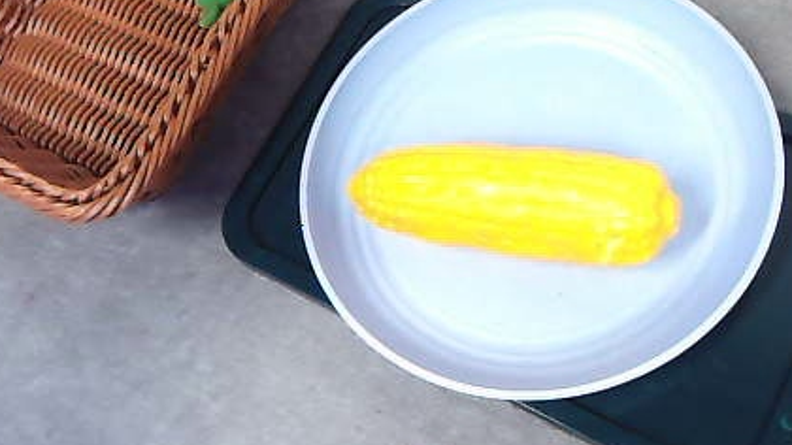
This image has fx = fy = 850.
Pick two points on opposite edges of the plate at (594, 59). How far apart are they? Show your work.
True span ≈ 19.6 cm
Edges: (300, 181), (781, 181)
Span in pixels = 781 − 300 = 481 px
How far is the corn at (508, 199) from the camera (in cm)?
34.5
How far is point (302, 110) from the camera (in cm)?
42.2
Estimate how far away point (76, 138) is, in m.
0.433
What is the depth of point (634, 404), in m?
0.338
